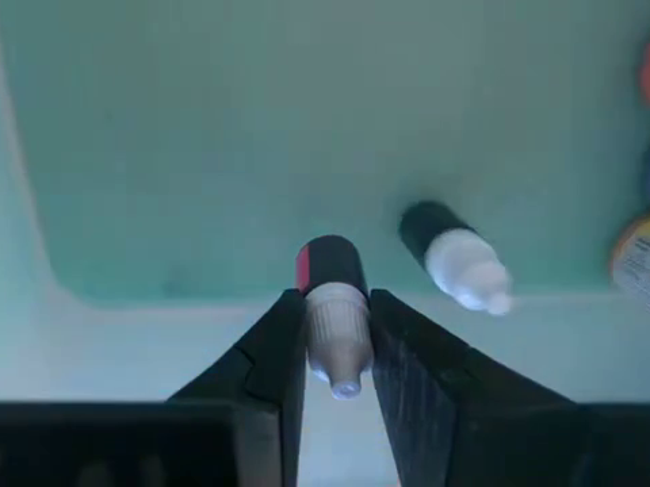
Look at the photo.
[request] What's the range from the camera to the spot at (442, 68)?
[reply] 132 millimeters
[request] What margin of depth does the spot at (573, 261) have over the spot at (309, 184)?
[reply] 32 millimeters
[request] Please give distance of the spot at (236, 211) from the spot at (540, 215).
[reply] 106 millimeters
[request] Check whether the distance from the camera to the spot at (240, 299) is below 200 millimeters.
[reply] yes
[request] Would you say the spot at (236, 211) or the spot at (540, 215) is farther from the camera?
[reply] the spot at (540, 215)
